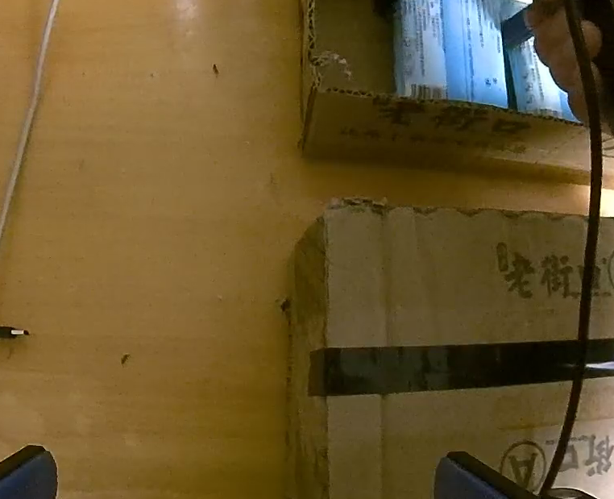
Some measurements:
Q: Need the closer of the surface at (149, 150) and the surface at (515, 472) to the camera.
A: surface at (515, 472)
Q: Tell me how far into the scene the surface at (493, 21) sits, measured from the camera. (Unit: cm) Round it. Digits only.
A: 35
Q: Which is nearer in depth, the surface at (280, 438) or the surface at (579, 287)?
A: surface at (579, 287)
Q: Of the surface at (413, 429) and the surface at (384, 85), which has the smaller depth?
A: surface at (413, 429)
